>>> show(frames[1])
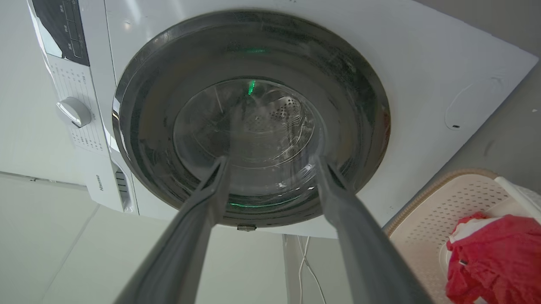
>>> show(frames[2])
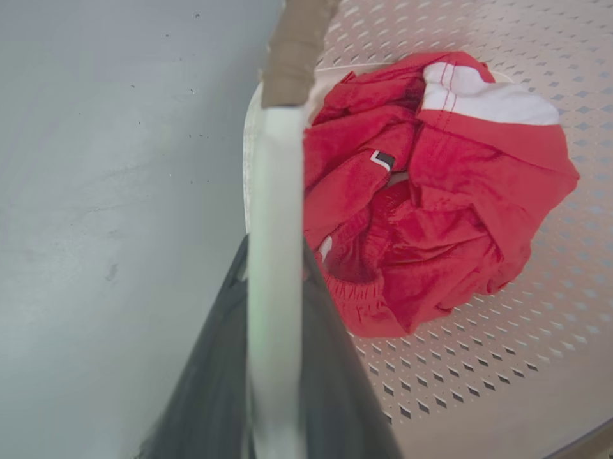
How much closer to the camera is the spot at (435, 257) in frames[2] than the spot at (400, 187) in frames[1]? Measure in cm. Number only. 30.3
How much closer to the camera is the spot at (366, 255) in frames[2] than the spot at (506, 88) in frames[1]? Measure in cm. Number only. 14.5
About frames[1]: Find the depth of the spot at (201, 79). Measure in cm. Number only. 32.4
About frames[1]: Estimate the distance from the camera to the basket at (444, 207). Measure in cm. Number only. 42.2
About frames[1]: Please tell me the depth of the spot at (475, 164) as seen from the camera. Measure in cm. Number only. 45.5
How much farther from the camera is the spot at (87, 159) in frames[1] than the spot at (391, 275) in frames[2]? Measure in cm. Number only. 20.8
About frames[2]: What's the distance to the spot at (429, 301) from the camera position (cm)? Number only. 24.8
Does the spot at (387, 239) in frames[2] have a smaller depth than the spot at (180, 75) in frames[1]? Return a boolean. true
